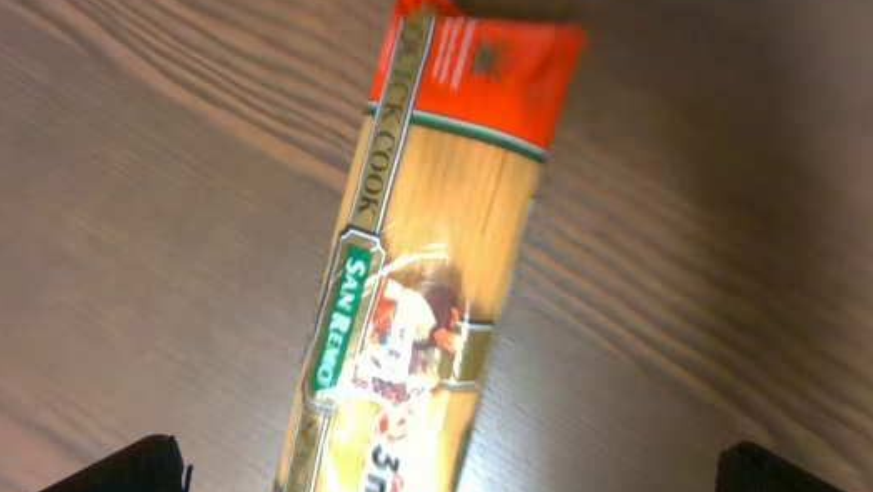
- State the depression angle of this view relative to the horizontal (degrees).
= 84
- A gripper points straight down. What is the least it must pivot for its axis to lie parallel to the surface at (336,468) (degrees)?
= 87
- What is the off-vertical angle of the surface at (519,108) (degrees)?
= 70
